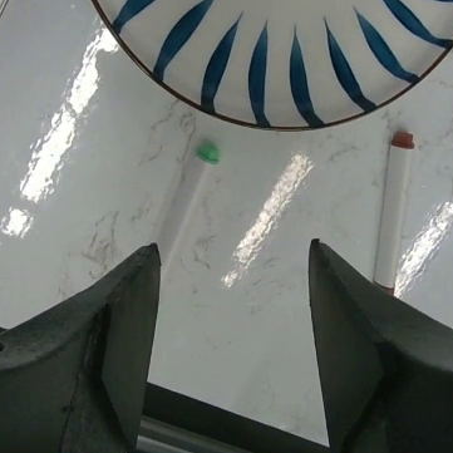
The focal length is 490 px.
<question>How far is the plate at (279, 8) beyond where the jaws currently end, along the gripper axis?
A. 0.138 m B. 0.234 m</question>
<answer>A. 0.138 m</answer>
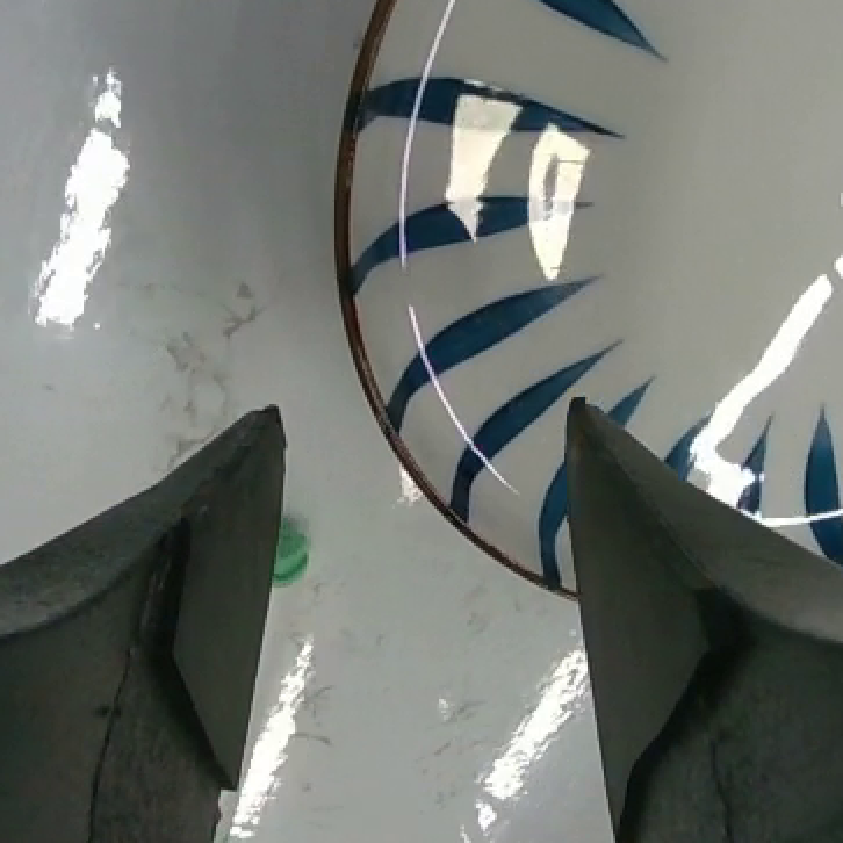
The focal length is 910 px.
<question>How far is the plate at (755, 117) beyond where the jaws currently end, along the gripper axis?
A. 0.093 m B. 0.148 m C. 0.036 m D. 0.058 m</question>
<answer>D. 0.058 m</answer>
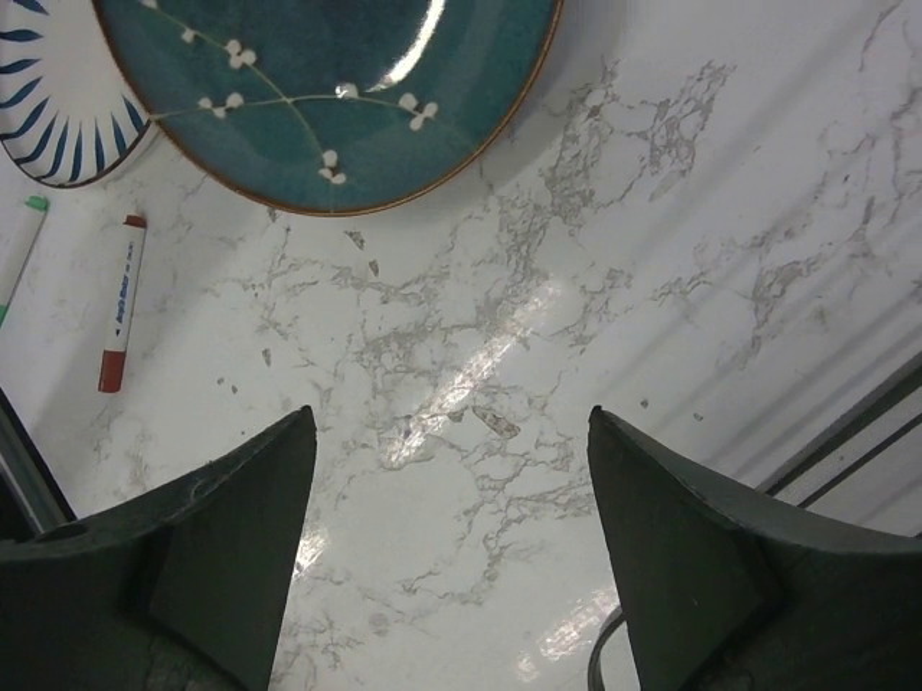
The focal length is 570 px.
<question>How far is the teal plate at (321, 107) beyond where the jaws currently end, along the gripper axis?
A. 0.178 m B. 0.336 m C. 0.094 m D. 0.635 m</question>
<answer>A. 0.178 m</answer>
